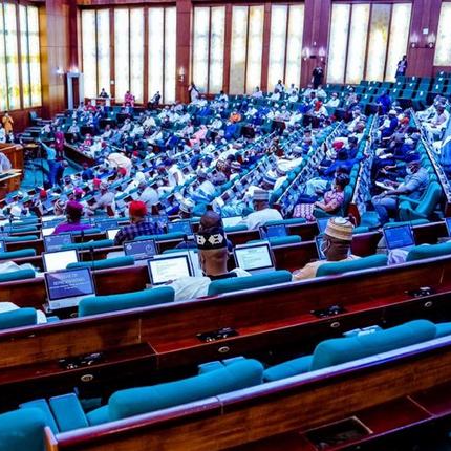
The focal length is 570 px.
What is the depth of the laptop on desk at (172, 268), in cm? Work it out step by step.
Endpoints: (148, 272), (190, 264)
Actual size ≈ 28.9 cm
Size in pixels = sqrt((190 - 148)^2 + (272 - 264)^2) = 43 px
Distance = focal length * actual size / size in pixels = 570 * 28.9 / 43 = 383.1 cm
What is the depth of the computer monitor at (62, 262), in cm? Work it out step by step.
Endpoints: (43, 263), (78, 258)
Actual size ≈ 26.9 cm
Size in pixels = sqrt((78 - 43)^2 + (263 - 258)^2) = 35 px
Distance = focal length * actual size / size in pixels = 570 * 26.9 / 35 = 438.1 cm
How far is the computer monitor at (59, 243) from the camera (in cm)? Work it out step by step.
Endpoints: (44, 244), (72, 240)
Actual size ≈ 25.9 cm
Size in pixels = sqrt((72 - 44)^2 + (244 - 240)^2) = 28 px
Distance = focal length * actual size / size in pixels = 570 * 25.9 / 28 = 527.2 cm
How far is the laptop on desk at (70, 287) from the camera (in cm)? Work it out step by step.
Endpoints: (46, 292), (94, 284)
Actual size ≈ 29.9 cm
Size in pixels = sqrt((94 - 46)^2 + (292 - 284)^2) = 49 px
Distance = focal length * actual size / size in pixels = 570 * 29.9 / 49 = 347.8 cm
